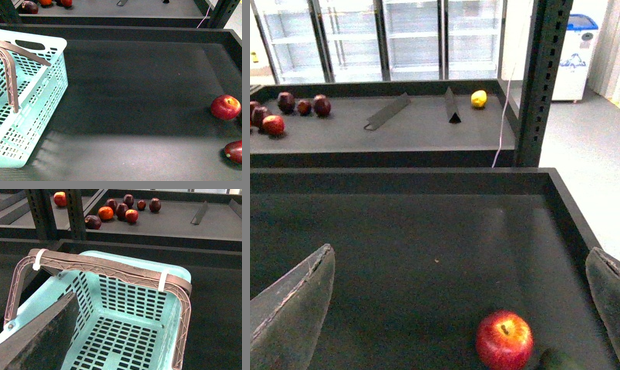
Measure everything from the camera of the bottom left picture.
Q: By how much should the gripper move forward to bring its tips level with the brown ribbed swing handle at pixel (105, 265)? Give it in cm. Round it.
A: 18
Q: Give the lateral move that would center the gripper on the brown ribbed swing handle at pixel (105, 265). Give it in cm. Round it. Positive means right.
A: -6
